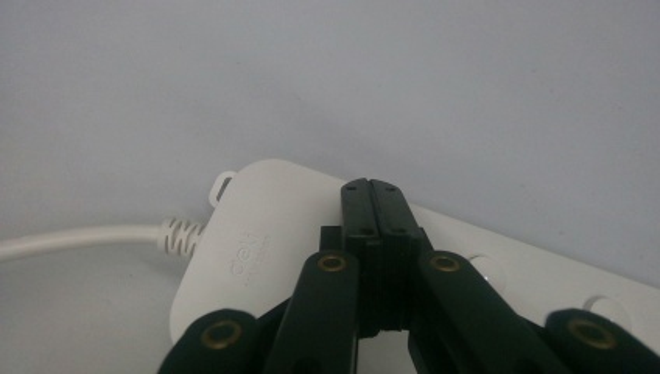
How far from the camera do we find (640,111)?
19.0 cm

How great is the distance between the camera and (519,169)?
0.168 metres

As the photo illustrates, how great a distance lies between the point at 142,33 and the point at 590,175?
237 mm

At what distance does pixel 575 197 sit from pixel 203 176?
17.8 centimetres

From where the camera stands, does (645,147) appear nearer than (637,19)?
Yes

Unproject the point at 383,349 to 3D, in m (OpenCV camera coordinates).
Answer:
(0.014, 0.044, 0.090)

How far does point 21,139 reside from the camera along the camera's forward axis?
0.143 m

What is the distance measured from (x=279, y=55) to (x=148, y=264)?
11.5cm

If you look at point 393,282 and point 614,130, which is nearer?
point 393,282

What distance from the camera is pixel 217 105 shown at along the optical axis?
0.159 meters

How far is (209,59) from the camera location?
166mm

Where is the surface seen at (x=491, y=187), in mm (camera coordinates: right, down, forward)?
(78, 1, 163)

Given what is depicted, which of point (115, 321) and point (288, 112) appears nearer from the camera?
point (115, 321)

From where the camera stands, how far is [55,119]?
14.7cm

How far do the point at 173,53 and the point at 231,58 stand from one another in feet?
0.091

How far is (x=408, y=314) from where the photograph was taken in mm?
77

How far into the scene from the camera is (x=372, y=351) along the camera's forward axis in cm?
9.0
